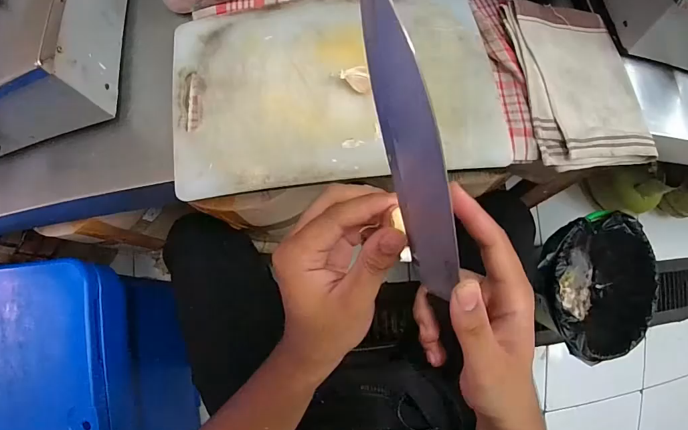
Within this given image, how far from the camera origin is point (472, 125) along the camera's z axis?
0.401m

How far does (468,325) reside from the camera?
0.215m

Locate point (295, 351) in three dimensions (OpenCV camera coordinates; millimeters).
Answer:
(-32, 93, 270)

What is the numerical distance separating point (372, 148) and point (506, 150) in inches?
5.51

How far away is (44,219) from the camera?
1.694 ft

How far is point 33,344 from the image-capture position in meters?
0.504

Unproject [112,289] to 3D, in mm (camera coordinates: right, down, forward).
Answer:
(-389, 120, 606)

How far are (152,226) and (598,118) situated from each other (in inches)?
28.41

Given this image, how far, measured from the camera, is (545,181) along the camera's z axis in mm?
566

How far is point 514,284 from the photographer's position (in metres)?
0.236

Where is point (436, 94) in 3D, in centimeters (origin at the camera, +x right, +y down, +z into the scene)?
(9.9, -12.4, 40.7)

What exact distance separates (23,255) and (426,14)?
905mm

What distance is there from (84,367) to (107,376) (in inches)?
2.15

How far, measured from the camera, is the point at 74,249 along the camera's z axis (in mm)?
881

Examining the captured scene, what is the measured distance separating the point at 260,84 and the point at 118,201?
31.8cm

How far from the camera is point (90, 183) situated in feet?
1.563

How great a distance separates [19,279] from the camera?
0.525 meters
